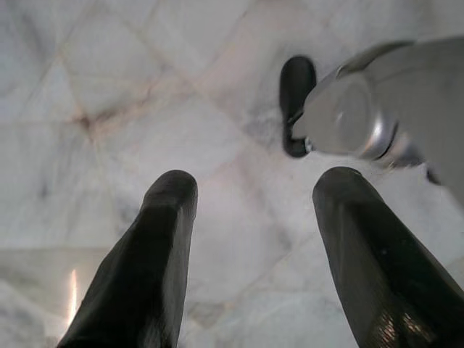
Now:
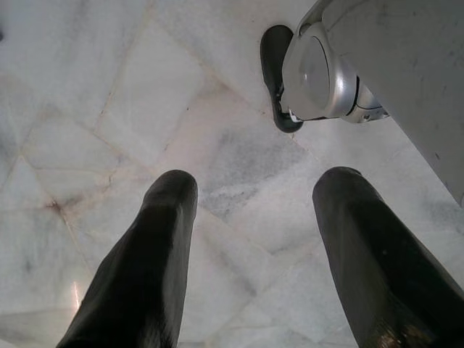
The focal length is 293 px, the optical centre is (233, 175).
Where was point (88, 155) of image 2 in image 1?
[129, 62]
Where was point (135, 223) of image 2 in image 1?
on the gripper
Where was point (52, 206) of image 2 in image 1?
[81, 120]
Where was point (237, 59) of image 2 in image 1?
out of view
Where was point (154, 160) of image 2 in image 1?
[200, 73]
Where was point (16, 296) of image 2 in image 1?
[25, 228]
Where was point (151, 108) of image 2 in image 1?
[206, 12]
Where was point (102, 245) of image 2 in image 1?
[128, 171]
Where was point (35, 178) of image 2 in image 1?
[68, 86]
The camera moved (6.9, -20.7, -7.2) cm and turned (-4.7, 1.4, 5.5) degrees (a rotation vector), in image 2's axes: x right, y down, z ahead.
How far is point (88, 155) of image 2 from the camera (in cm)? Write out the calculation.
Match in image 1: (129, 62)
Lens distortion: small
Without the rotation = (129, 62) rotated by (4.7, -1.4, -5.5) degrees = (105, 44)
Parallax in y = 44 − 155 = -111 px
Pixels from centre = 44 − 175 = -131 px
Depth = (focal length × move down − pixels from centre × move ahead) / parallax = (293 × (-20.7) − (-131) × (-7.2)) / (-111) = (-6065.1 − 943.2) / (-111) = -7008.3 / (-111) = 63.1 cm
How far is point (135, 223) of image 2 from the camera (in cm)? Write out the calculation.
Match in image 1: it moves with the camera, so can't triangulate
Depth ≈ 7.5 cm
